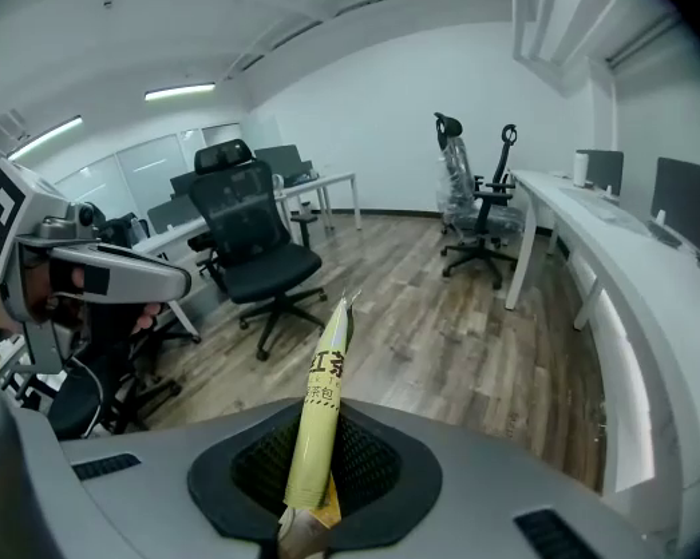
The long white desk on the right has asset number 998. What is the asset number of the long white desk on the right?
The long white desk on the right has asset number 998.
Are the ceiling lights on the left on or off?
They're on.
Estimate the distance that separates point 206,154 and the yellow wrapper seen at 323,408.
About 1.44 m
Give the depth of the yellow wrapper seen at 323,408 relative to the camera.
About 0.08 m
How far apart, point to point, are point 257,158 and point 403,289?
About 1.77 m
What's the distance to point 319,488 from the camera position?
About 0.06 m
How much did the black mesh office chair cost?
The photo doesn't show what the chair cost, so I can't tell.
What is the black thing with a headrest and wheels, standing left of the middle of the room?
An office chair.
